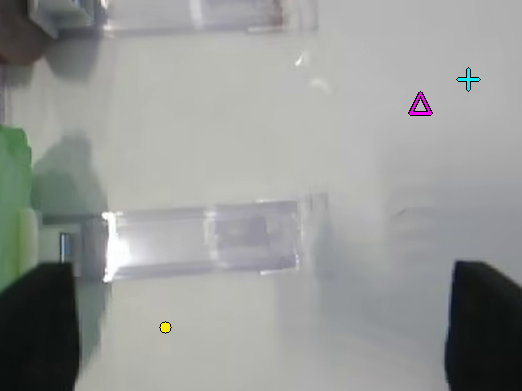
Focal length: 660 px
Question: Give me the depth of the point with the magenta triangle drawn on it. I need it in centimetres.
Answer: 34.4

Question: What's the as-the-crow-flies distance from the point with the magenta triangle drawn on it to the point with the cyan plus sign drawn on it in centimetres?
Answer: 2.7

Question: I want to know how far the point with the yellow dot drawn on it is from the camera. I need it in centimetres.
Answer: 34.2

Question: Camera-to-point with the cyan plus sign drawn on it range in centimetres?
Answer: 34.3

